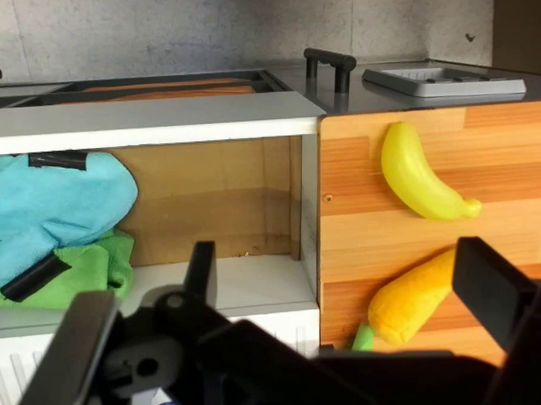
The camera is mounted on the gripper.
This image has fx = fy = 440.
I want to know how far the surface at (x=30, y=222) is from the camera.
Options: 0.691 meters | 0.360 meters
0.360 meters
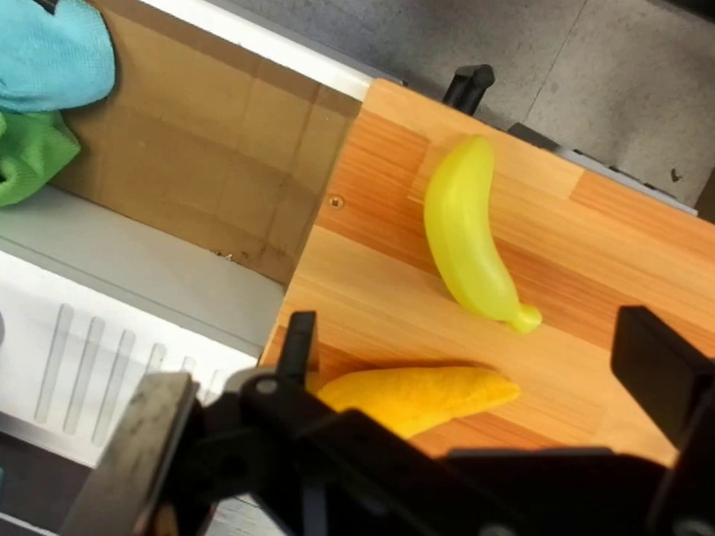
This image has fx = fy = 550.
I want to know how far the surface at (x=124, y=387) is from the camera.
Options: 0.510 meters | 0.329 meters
0.329 meters
